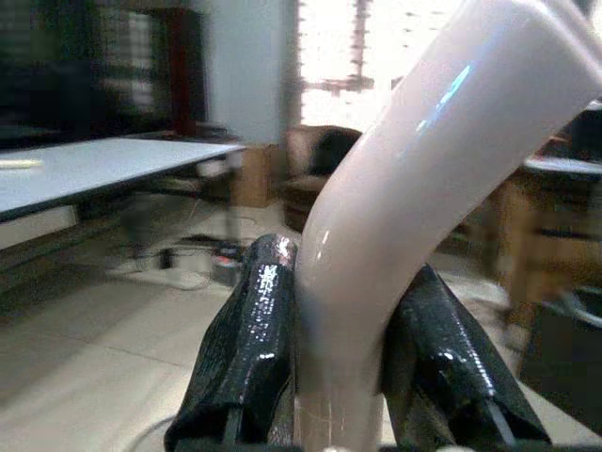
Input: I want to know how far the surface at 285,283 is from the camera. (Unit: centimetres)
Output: 7.4 centimetres.
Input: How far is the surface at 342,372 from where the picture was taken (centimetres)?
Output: 7.4 centimetres.
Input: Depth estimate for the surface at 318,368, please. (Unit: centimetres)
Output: 7.5 centimetres.
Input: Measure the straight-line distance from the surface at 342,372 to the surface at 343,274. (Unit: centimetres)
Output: 2.2 centimetres.
